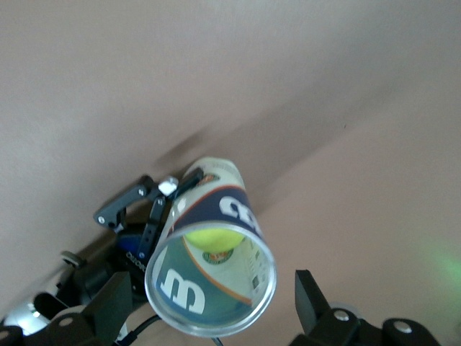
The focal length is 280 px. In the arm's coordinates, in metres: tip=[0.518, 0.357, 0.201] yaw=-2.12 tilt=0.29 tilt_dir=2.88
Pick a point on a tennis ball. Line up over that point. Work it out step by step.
Tennis ball: at (213, 238)
Going straight down, the gripper lands at: (211, 231)
Gap right in the image: about 0.001 m
Gap up in the image: about -0.006 m
Image right, in the arm's axes = (cos(yaw), sin(yaw)) = (cos(-2.12), sin(-2.12)) = (-0.522, -0.853)
Image up, in the arm's axes = (-sin(yaw), cos(yaw)) = (0.853, -0.522)
Move = gap right * image right + gap up * image up = 0.001 * (-0.522, -0.853) + (-0.006) * (0.853, -0.522) = (-0.006, 0.002) m
Goal = tip + move = (0.518, 0.357) + (-0.006, 0.002) = (0.512, 0.359) m
Distance to move = sqrt((-0.006)^2 + 0.002^2) = 0.006 m
Lined up before moving (within 0.02 m)? 0.006 < 0.02, so yes
